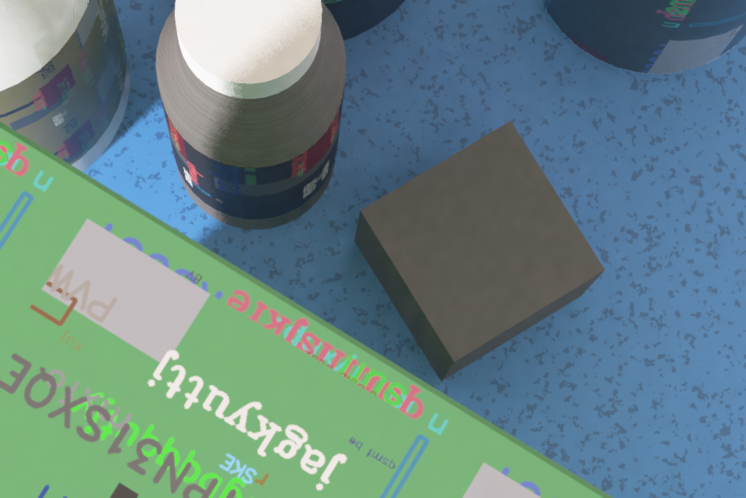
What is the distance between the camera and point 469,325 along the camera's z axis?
20.63 inches

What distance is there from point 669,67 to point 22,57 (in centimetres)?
19.2

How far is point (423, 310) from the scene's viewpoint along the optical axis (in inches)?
20.64

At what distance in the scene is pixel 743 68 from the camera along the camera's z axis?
1.912ft

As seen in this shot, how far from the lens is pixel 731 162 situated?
578mm

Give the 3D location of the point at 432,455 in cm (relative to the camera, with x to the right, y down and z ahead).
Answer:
(0.8, 2.7, 28.6)

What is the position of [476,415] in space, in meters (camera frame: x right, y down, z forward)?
(0.014, 0.022, 0.288)

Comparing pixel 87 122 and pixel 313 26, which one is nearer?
pixel 313 26

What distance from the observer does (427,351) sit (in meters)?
0.556

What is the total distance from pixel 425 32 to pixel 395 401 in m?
0.304

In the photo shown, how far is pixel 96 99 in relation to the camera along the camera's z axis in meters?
0.526

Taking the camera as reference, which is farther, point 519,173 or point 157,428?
point 519,173

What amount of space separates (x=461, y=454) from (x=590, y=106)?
0.304 m

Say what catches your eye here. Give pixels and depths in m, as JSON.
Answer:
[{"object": "bottle", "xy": [252, 105], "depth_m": 0.460}]

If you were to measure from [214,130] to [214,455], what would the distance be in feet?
0.642

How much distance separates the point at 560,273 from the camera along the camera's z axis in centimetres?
52.7

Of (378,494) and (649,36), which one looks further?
(649,36)

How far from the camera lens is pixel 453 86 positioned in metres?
0.579
